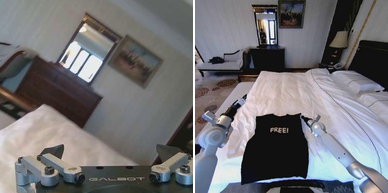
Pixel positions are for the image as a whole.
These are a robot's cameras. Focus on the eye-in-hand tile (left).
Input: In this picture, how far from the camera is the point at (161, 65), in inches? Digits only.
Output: 142.4
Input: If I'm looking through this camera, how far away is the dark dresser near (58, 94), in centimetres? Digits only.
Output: 307.2
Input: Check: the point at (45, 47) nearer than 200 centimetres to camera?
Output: No.
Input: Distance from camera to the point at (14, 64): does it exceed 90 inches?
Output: Yes.
